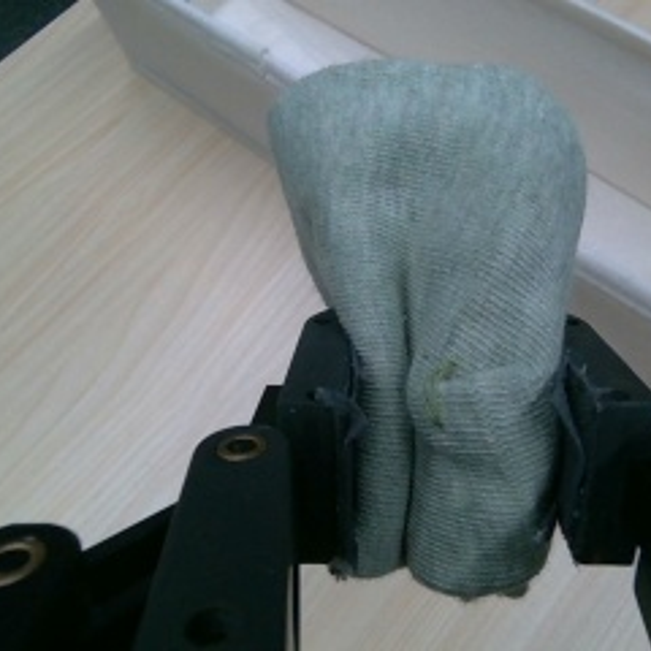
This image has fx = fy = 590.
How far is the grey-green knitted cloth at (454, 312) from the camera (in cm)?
8.9
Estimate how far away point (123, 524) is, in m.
0.29
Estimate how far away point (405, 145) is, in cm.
8.7
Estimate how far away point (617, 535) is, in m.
0.08
